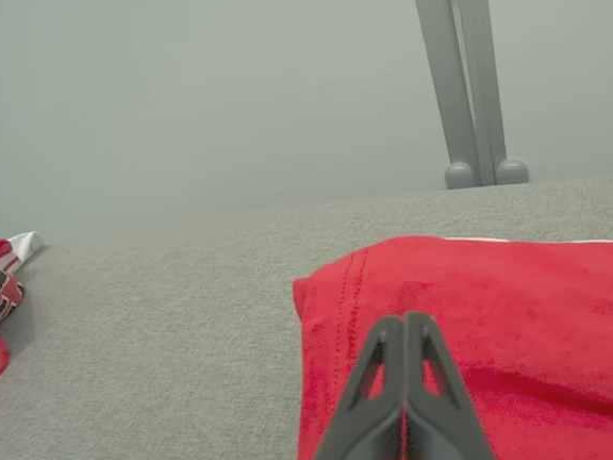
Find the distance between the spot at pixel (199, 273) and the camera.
407mm
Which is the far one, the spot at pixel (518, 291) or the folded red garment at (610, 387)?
the spot at pixel (518, 291)
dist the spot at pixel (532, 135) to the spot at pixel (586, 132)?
62mm
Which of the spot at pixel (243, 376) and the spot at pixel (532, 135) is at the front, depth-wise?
the spot at pixel (243, 376)
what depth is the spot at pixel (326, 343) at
177mm
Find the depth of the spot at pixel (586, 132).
593mm
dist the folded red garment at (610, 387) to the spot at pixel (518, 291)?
43mm
